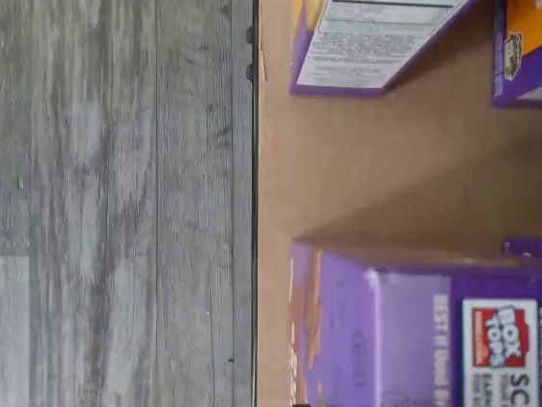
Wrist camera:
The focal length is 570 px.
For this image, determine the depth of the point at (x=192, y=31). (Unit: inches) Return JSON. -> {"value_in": 14.5}
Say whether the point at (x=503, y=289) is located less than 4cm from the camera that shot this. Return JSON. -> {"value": false}
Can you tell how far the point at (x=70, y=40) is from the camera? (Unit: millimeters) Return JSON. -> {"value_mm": 364}
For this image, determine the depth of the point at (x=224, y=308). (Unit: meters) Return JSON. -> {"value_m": 0.363}
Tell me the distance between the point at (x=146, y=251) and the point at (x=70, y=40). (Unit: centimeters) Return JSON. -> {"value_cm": 13.9}
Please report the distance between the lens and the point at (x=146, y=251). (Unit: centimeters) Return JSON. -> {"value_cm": 36.2}
